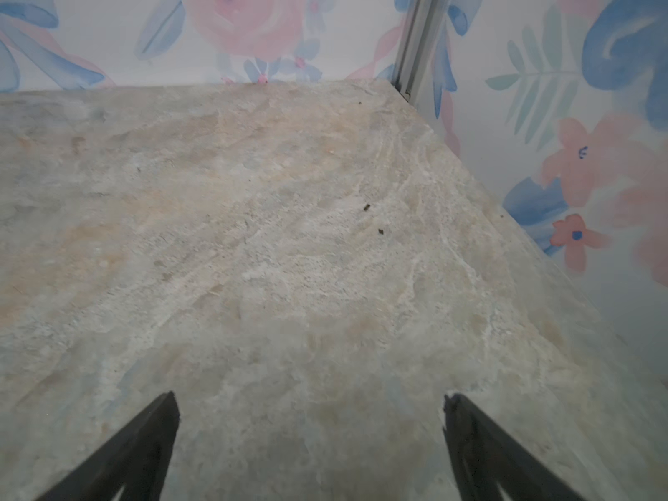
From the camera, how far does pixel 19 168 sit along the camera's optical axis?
0.221 meters

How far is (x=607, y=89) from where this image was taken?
23.4 centimetres

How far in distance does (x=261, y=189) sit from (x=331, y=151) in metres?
0.092

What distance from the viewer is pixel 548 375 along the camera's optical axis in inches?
7.03

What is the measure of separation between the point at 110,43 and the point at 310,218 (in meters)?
0.335

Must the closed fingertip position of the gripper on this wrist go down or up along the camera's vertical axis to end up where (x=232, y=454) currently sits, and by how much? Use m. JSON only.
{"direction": "down", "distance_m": 0.040}

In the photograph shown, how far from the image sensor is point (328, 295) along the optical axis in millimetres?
190

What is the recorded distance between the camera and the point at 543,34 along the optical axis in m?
0.272

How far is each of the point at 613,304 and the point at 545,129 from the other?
157 mm

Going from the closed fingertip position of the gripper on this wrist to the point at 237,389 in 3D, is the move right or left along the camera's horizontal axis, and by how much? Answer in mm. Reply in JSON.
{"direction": "left", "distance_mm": 46}

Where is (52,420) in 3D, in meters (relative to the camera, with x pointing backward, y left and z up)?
(-0.125, 0.135, -0.076)

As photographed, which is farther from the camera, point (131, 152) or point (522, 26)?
point (522, 26)

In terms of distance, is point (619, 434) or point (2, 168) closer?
point (619, 434)

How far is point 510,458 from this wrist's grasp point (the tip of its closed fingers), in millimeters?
55

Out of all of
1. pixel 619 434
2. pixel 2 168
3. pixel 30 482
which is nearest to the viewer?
pixel 30 482

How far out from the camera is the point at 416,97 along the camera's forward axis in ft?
1.476

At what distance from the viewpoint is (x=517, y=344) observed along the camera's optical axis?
7.41 inches

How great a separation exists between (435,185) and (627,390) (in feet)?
0.614

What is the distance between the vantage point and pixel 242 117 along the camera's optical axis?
0.312 metres

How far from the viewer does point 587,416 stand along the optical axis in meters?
0.167

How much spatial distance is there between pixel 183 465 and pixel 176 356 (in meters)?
0.050

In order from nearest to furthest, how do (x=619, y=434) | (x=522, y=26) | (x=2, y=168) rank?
(x=619, y=434) < (x=2, y=168) < (x=522, y=26)

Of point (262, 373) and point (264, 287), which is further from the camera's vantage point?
point (264, 287)

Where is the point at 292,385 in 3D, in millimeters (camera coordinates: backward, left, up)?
(-152, 24, -69)

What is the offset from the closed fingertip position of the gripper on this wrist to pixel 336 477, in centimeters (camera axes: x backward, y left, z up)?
(-3.6, -0.7, -4.8)

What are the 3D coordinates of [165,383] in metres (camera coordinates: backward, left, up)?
(-0.143, 0.090, -0.066)

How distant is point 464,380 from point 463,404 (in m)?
0.099
